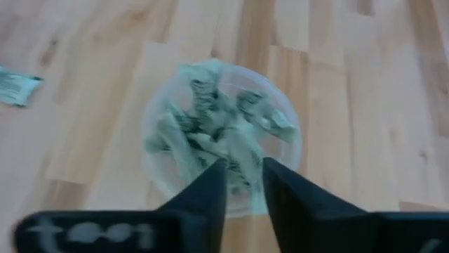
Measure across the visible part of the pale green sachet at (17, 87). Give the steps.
Actual span ~ 2.8 cm
Opposite edges: (12, 104), (21, 74)
Apparent span = sqrt((21 - 12)**2 + (104 - 74)**2) = 31 px
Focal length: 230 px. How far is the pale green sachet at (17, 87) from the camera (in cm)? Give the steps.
Distance = focal length * actual span / apparent span = 230 * 2.8 / 31 = 20.8 cm
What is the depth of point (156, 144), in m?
0.140
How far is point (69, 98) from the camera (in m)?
0.200
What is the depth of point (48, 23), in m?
0.225
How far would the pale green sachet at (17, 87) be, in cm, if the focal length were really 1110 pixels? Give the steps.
Distance = focal length * actual span / apparent span = 1110 * 2.8 / 31 = 100.3 cm
